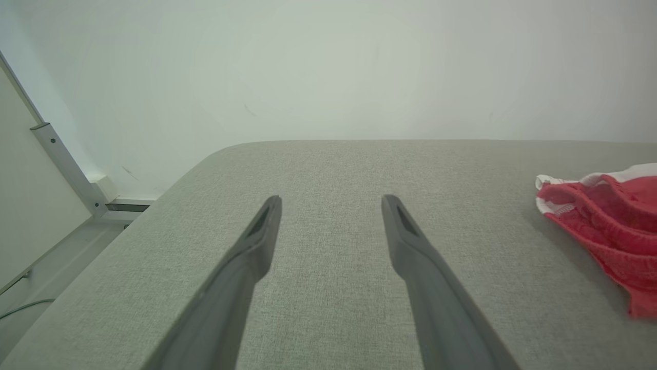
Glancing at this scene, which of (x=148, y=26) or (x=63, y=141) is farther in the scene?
(x=63, y=141)

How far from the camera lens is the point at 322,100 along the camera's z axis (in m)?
0.625

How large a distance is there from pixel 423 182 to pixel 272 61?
479 millimetres

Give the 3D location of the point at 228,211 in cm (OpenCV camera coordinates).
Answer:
(-12.9, 2.0, 31.9)

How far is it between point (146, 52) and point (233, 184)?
53.1 centimetres

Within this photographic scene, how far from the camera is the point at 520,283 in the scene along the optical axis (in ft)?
0.678

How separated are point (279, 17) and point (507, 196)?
56.8cm

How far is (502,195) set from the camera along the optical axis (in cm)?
29.4

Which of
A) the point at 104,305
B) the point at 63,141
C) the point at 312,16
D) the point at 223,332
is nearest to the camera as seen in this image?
the point at 223,332

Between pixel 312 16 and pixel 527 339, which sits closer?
pixel 527 339

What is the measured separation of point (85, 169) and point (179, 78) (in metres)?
0.559

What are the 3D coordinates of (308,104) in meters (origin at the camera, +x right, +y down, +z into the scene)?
(-0.053, -0.234, 0.633)

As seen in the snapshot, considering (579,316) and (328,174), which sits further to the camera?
(328,174)

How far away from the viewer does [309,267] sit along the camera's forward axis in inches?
9.39

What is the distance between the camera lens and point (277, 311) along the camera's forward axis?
0.690ft

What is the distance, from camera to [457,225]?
261 mm

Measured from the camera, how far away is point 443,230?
0.842 feet

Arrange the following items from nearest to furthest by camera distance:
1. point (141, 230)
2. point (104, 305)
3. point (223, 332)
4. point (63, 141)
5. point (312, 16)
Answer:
point (223, 332) → point (104, 305) → point (141, 230) → point (312, 16) → point (63, 141)

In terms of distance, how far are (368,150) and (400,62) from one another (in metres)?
0.272

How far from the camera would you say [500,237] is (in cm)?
24.4

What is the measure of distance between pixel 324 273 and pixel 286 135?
525 mm

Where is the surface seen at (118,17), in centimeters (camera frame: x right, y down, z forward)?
(-51.7, -43.9, 57.7)

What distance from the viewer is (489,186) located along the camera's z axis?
1.014ft
